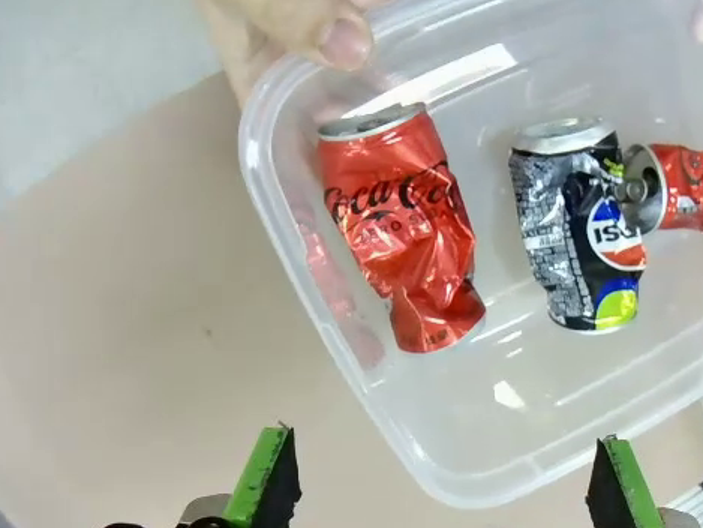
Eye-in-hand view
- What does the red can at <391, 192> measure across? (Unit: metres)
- 0.056 metres
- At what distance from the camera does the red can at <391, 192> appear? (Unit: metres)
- 0.236 metres
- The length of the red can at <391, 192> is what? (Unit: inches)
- 4.4 inches
